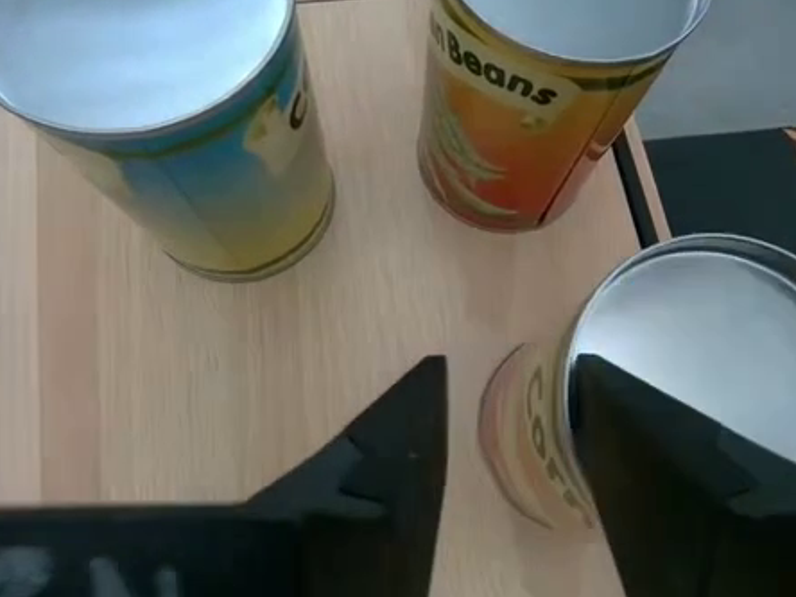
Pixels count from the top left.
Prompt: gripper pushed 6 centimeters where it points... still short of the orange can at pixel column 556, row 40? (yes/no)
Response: no

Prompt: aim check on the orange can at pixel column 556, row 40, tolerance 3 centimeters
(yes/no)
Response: no

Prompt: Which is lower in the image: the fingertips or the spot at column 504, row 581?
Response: the spot at column 504, row 581

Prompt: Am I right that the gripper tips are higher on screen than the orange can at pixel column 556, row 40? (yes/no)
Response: no

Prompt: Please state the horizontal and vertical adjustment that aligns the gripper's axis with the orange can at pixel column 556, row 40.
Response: 0.9 centimeters to the right; 6.3 centimeters up

